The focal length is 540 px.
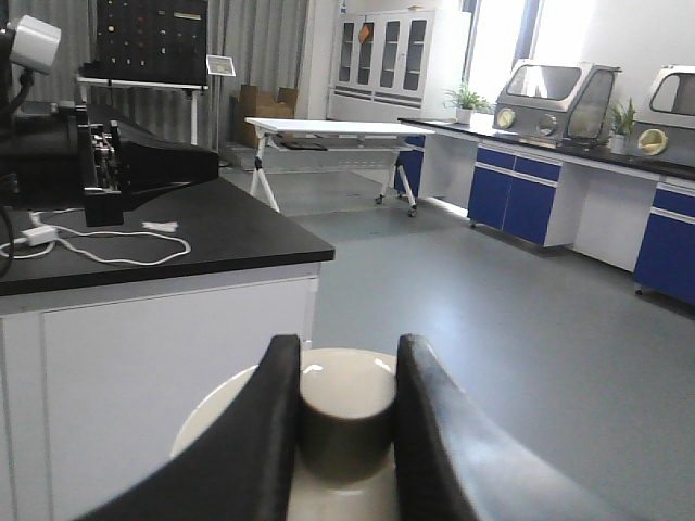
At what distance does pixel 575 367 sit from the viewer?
2.33 metres

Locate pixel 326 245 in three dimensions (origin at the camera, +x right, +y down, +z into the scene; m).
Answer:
(-0.043, 0.005, 1.159)

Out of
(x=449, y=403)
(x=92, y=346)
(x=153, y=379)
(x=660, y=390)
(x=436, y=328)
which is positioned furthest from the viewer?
(x=436, y=328)

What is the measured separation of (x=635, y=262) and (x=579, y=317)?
690mm

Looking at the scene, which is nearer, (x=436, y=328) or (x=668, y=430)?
(x=668, y=430)

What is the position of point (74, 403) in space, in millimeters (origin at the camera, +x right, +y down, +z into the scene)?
(-489, 288, 975)

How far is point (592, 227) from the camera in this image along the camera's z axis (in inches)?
151.03

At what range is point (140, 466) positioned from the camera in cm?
108.5

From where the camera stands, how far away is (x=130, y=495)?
67 millimetres

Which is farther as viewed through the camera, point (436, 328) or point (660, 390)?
point (436, 328)

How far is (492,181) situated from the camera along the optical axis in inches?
163.30

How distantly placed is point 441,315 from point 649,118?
181.5 cm

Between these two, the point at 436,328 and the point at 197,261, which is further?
the point at 436,328

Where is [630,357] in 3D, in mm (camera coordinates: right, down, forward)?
(1297, 523, 2468)

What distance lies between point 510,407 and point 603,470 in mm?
367

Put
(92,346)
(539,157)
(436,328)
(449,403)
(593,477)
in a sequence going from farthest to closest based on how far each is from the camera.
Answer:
(539,157), (436,328), (593,477), (92,346), (449,403)

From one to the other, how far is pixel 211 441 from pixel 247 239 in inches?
42.70

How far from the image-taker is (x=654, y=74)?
369.4 cm

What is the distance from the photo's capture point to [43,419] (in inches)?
37.65

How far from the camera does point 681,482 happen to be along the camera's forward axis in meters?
1.68

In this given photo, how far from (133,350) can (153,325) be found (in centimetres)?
5.8

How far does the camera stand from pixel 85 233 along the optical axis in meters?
1.06

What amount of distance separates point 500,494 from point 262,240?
1.10 meters
